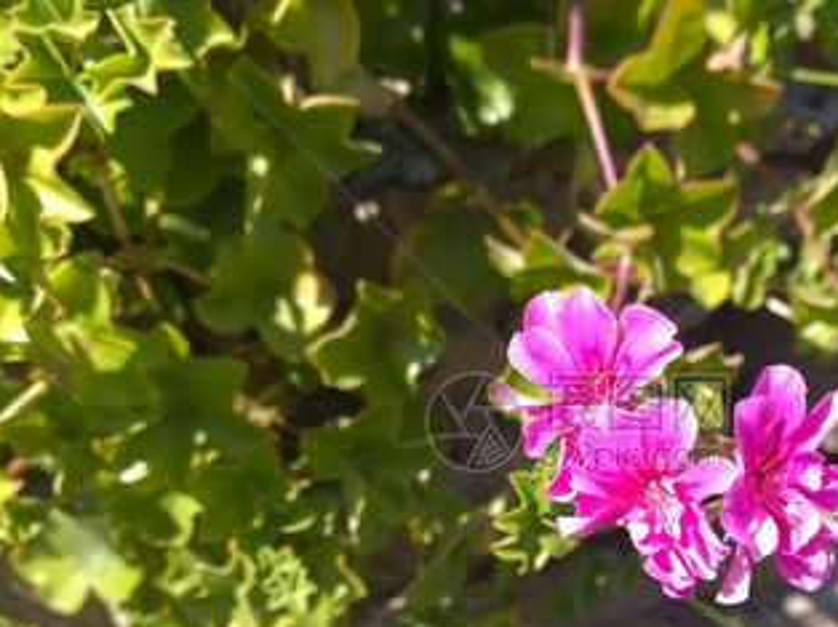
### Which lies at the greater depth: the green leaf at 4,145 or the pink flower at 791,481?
My answer is the green leaf.

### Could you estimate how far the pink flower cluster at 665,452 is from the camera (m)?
Around 0.298 m.

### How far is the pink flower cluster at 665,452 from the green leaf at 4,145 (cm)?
Just about 20.4 cm.

